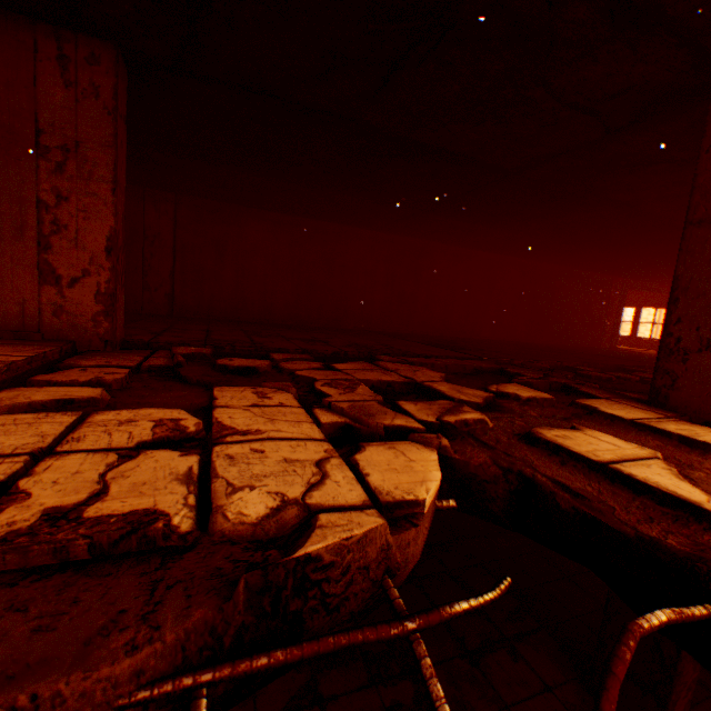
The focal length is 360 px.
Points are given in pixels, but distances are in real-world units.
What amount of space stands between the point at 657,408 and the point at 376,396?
2.56 m

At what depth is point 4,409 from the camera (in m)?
1.80

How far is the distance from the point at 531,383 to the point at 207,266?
7.29 metres

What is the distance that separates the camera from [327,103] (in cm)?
384

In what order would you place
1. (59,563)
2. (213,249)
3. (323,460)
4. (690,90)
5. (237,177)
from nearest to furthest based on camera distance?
(59,563), (323,460), (690,90), (237,177), (213,249)

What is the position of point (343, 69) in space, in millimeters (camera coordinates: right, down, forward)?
(-107, -2636, 3275)

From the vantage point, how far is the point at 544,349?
358 inches

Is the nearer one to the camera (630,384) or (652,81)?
(652,81)

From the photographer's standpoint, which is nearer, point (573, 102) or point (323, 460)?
point (323, 460)

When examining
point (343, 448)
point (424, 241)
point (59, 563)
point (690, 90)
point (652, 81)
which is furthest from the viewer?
point (424, 241)

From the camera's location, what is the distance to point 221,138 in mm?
4789

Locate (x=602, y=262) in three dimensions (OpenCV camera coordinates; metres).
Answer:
(7.47, -2.80, 10.74)

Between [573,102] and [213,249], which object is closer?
[573,102]

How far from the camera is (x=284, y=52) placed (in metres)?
3.08

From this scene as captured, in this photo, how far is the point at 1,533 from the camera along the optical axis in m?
0.90

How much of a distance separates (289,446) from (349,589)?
0.67 meters

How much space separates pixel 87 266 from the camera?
10.9ft

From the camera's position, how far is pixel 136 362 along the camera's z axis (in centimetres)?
304

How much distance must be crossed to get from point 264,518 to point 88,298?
3336 millimetres

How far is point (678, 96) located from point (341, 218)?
20.3 feet

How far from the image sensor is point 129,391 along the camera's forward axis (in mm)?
2451

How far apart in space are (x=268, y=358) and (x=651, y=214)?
7.05 meters

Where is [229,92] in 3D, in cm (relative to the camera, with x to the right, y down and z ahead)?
(-131, -274, 370)
